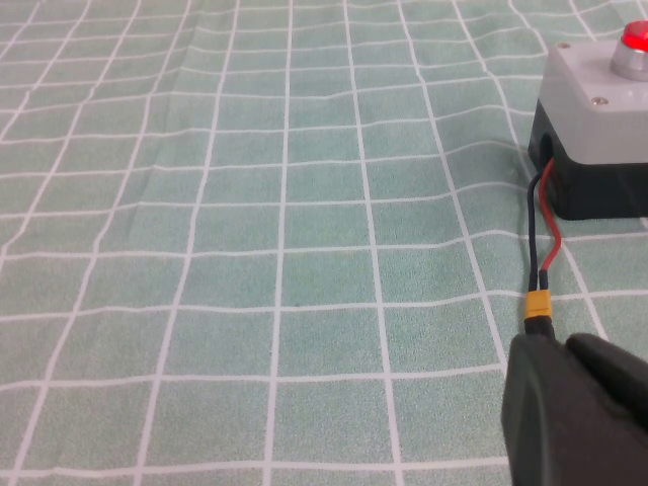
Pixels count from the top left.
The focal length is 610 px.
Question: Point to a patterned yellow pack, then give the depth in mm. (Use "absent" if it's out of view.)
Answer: absent

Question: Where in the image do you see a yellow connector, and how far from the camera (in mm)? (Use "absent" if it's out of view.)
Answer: 536,305, 279 mm

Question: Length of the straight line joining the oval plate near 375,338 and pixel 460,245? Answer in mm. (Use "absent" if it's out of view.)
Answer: absent

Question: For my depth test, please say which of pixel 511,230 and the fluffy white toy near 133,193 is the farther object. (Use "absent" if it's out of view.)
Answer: absent

